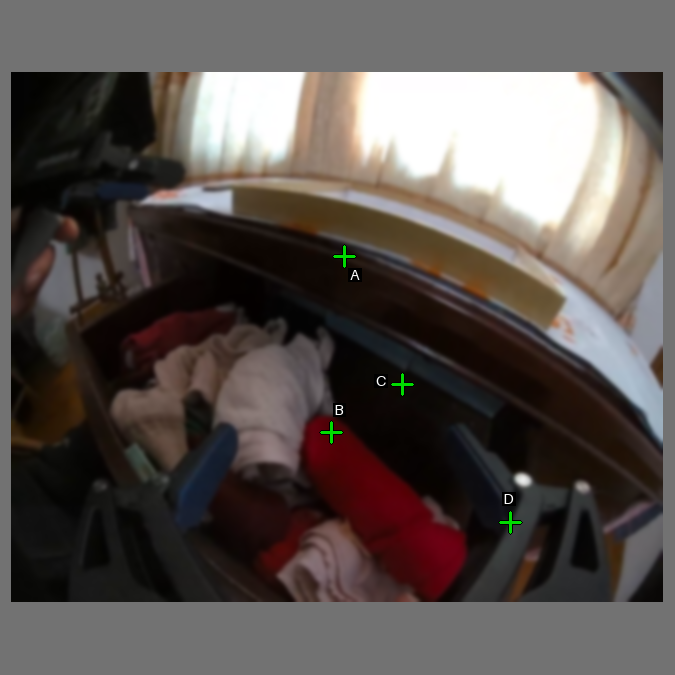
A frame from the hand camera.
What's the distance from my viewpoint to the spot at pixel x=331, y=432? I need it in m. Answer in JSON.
{"result_m": 0.175}
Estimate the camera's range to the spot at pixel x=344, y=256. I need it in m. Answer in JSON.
{"result_m": 0.145}
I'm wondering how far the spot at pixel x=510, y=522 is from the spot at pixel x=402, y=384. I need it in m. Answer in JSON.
{"result_m": 0.241}
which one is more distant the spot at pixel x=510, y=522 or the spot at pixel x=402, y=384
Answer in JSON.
{"result": "spot at pixel x=402, y=384"}
